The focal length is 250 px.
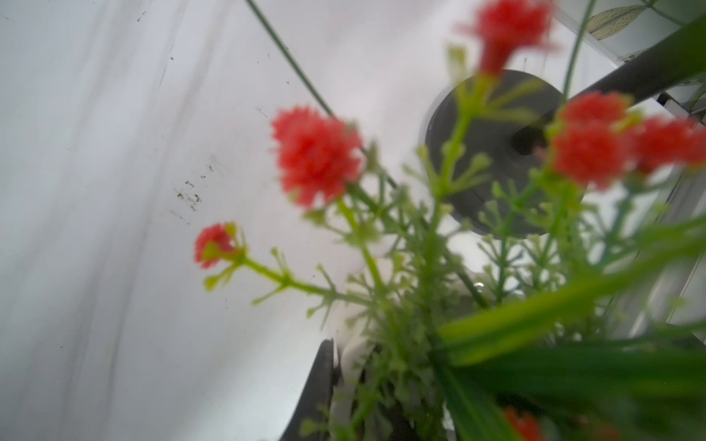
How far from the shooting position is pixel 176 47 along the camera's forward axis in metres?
0.170

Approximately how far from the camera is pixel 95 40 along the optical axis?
16.7cm

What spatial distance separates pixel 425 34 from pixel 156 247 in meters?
0.233

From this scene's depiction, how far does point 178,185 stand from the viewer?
0.160 m

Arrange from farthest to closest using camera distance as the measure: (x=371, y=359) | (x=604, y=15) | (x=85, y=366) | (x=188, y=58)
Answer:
1. (x=604, y=15)
2. (x=188, y=58)
3. (x=85, y=366)
4. (x=371, y=359)

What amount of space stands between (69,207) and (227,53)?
0.446 feet

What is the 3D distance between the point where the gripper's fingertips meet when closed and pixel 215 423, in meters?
0.114

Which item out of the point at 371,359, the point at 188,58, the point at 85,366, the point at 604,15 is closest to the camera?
the point at 371,359

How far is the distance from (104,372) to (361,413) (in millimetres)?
167

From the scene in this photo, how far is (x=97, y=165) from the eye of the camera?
0.158m

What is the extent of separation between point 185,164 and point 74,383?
13.4 centimetres

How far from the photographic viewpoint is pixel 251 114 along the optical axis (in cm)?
16.9

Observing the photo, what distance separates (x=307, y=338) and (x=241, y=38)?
197mm

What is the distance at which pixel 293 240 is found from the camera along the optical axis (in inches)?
6.36

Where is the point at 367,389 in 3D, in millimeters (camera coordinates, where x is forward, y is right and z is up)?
(72, 5, -47)

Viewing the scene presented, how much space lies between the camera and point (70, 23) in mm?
167

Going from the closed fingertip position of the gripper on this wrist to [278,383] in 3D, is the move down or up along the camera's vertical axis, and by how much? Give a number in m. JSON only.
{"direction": "down", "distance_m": 0.046}

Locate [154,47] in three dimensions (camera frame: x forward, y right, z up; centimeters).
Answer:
(16.9, -13.4, 10.8)

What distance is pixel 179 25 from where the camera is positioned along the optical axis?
0.173 meters

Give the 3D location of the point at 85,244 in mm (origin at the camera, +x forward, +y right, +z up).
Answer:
(152, -163, -17)

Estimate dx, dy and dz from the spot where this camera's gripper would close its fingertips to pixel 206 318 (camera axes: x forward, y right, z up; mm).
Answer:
(57, -88, -9)

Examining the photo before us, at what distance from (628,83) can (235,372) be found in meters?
0.240

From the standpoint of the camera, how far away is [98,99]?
0.162m

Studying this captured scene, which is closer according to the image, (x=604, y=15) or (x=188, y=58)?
(x=188, y=58)

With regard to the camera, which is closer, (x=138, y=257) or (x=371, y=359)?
(x=371, y=359)

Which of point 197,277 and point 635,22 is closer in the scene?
point 197,277

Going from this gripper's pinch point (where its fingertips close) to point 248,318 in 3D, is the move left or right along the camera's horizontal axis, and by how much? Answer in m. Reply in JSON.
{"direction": "left", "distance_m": 0.063}
